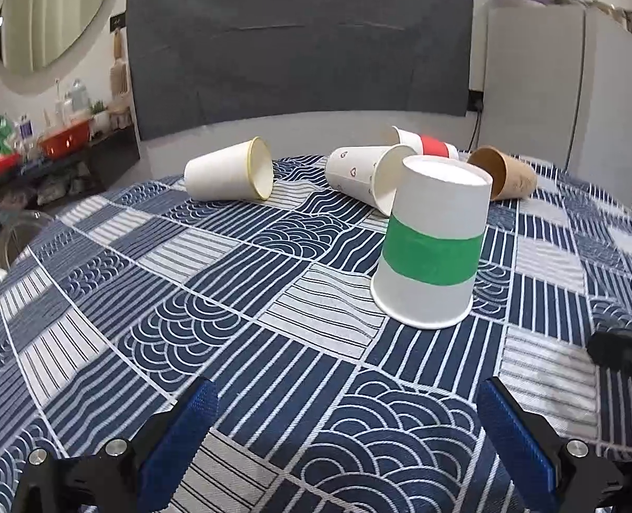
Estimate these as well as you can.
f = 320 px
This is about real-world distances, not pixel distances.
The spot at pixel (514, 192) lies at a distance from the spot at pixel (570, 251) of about 11.0 centimetres.
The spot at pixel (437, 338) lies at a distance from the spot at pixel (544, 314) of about 9.4 centimetres.
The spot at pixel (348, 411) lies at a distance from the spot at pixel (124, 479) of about 11.3 centimetres.
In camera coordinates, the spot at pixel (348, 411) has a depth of 14.3 centimetres.
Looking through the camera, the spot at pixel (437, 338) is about 18.0 centimetres away.
